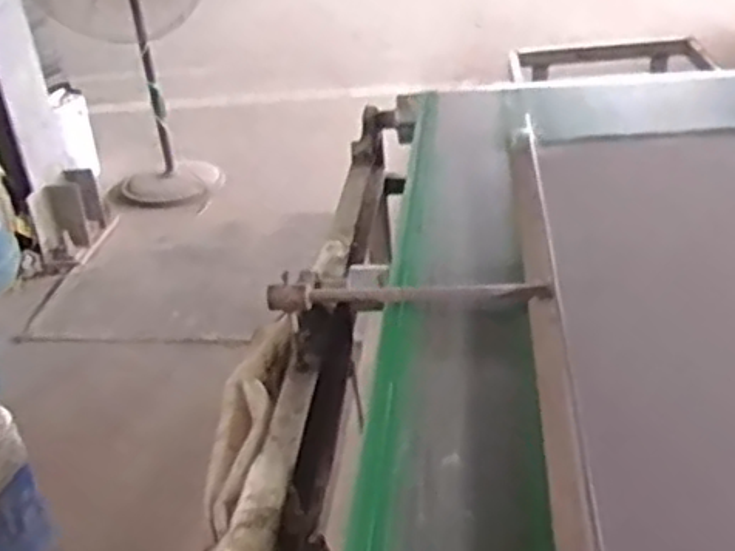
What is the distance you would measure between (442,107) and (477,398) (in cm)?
101.8

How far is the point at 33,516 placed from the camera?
1.640m

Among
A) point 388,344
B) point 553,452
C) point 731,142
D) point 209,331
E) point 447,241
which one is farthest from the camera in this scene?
point 209,331

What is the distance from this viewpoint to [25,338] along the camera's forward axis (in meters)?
2.445

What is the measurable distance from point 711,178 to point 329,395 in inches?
36.09

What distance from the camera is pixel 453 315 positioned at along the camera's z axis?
3.942 feet

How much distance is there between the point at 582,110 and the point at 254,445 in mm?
1163

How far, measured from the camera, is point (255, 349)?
1.378 metres

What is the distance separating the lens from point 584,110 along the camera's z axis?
1932 millimetres

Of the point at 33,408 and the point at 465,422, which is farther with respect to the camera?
the point at 33,408

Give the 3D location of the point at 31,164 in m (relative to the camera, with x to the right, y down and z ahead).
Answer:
(-1.082, -0.357, 2.748)

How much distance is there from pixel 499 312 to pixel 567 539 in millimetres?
424

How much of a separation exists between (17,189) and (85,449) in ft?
3.666

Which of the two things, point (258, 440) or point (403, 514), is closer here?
point (403, 514)

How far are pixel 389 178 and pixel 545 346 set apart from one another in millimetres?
1033

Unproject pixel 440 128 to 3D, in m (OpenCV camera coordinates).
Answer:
(0.154, -0.307, 1.831)

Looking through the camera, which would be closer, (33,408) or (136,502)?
(136,502)

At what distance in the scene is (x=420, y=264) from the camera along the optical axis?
1.335 m

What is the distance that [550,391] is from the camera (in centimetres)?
103.8

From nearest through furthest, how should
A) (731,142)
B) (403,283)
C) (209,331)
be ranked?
(403,283) → (731,142) → (209,331)

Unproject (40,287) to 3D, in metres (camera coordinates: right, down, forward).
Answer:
(-1.028, 0.039, 2.668)

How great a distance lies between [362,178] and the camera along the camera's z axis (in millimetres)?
1935

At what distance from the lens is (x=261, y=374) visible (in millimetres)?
1343
